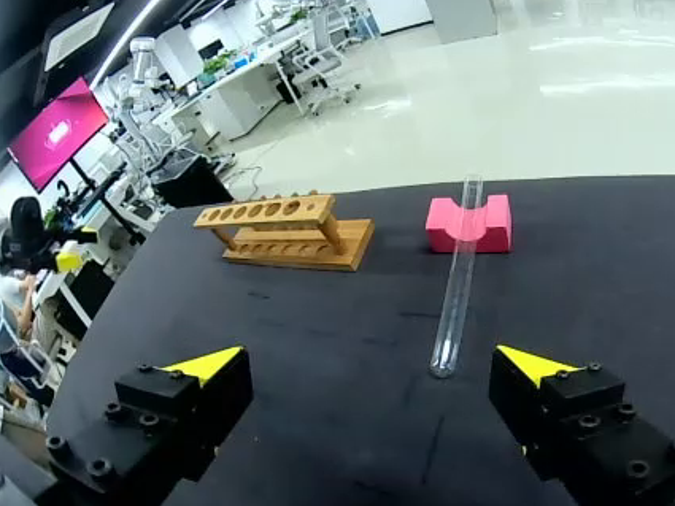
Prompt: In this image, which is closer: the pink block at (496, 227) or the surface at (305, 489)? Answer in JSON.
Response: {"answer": "surface at (305, 489)"}

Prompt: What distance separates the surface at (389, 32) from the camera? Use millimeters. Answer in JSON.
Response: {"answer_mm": 4394}

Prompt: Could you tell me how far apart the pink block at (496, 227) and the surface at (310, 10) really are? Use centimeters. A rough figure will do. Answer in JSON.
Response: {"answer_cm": 472}

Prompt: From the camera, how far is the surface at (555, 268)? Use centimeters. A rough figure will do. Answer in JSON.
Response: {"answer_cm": 26}

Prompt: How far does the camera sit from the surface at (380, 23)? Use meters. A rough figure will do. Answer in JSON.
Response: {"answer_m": 4.26}

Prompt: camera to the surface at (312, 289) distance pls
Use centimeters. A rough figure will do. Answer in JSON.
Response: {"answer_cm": 38}

